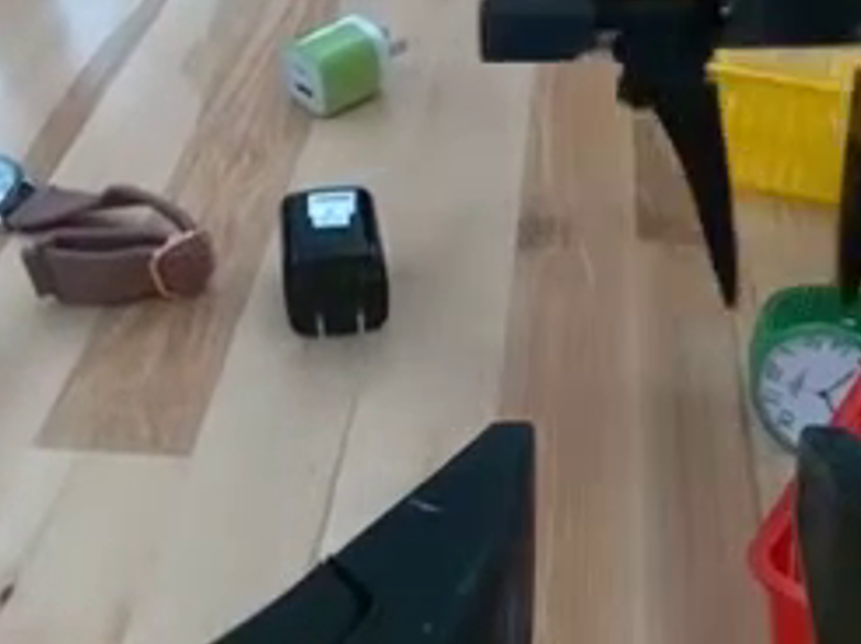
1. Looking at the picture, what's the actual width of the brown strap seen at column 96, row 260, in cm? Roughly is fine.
I'd say 6 cm.
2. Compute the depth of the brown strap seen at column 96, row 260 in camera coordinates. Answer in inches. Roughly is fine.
Roughly 14 in from the viewpoint.
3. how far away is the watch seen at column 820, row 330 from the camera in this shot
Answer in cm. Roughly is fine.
Roughly 34 cm.
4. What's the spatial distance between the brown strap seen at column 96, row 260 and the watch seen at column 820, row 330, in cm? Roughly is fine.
Straight line: 23 cm.
